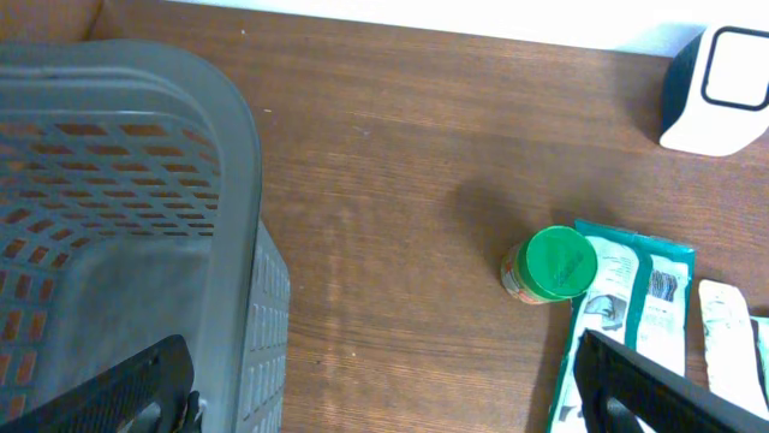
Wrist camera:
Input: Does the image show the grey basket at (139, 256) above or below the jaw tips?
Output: The grey basket at (139, 256) appears above the jaw tips in the image.
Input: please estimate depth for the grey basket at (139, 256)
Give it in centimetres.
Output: I'd estimate 41.5 cm.
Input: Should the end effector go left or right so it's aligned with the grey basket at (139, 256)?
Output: I'm going with left.
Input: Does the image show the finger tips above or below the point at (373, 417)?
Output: In the image, the finger tips are above the point at (373, 417).
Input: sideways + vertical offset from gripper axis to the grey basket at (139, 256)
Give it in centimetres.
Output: You'd move 26.3 cm left and 14.8 cm down.
